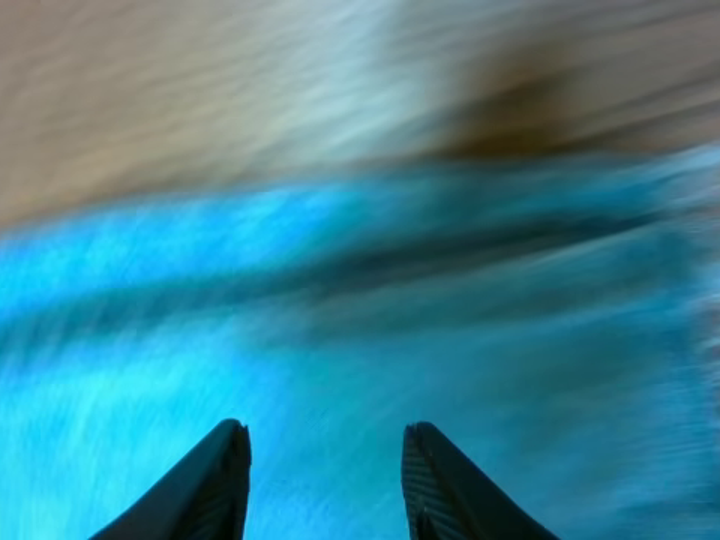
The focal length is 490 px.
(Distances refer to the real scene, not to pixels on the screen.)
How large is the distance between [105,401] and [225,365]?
0.186ft

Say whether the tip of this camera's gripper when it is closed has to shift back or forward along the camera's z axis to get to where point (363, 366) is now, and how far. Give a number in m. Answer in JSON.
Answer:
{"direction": "forward", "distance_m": 0.059}

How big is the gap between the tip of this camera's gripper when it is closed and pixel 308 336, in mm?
60

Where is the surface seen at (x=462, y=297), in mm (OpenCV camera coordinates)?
(29, 8, 140)

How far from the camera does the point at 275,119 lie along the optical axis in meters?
0.128

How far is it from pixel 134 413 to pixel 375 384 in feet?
0.312

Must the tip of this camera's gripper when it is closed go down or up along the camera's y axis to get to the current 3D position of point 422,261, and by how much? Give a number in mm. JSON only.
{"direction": "up", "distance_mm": 37}

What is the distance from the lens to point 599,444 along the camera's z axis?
0.496 ft

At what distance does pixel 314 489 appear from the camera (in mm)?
178

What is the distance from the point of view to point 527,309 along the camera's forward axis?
138 millimetres

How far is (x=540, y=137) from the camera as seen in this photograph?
120mm

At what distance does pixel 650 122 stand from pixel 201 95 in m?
0.110

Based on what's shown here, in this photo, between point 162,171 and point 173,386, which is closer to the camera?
point 162,171

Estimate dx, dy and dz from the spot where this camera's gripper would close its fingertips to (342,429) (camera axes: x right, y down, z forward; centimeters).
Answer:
(0.1, 2.0, 7.0)

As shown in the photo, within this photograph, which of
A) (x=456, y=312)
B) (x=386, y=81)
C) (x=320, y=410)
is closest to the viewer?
(x=386, y=81)

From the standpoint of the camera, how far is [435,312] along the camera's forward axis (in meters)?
0.143

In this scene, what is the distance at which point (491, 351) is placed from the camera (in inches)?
5.70

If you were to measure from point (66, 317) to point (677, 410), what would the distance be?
0.196 metres

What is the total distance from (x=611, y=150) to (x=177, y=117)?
0.366ft

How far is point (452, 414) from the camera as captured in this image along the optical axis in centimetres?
15.6

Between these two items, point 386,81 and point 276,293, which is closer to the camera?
point 386,81

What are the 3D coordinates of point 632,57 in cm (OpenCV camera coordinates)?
(6.0, -4.7, 11.1)

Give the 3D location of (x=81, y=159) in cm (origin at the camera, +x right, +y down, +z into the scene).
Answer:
(-8.4, -3.3, 14.1)

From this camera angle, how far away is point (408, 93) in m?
0.120

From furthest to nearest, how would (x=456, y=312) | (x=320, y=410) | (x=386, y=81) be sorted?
(x=320, y=410), (x=456, y=312), (x=386, y=81)

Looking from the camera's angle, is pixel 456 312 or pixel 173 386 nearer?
pixel 456 312

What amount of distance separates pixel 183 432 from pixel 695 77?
186mm
